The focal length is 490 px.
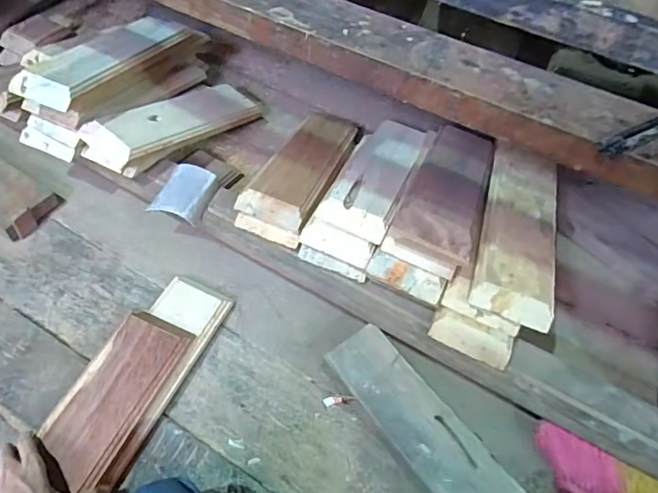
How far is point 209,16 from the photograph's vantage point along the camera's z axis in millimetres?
497

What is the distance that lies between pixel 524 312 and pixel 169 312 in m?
0.500

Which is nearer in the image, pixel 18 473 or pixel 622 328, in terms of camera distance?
pixel 18 473

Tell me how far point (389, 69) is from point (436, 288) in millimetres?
341

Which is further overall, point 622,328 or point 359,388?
point 622,328

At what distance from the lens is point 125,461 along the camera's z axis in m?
0.596

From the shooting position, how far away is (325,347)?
0.765 m

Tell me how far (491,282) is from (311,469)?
35.2 cm

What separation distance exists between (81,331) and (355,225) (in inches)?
17.83

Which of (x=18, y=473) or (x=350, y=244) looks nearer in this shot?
(x=18, y=473)

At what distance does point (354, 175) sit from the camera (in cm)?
79.6

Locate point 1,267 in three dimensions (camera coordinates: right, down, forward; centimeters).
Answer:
(-54.7, 3.5, 75.2)

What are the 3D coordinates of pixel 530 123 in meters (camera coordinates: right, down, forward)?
(0.163, -0.101, 0.429)

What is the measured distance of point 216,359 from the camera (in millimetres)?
730

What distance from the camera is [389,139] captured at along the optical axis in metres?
0.948

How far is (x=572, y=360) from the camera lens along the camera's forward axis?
85.4 centimetres

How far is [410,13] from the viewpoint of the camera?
4.369ft

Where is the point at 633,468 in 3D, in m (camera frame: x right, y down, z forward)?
(0.387, 0.287, 0.689)

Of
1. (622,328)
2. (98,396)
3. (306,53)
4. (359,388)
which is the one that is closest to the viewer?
(306,53)

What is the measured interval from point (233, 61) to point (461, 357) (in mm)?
856

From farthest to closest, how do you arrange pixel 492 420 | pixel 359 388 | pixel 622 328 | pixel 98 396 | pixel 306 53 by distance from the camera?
pixel 622 328 → pixel 492 420 → pixel 359 388 → pixel 98 396 → pixel 306 53

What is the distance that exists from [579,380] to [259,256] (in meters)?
0.475

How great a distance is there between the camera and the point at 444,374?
31.71 inches
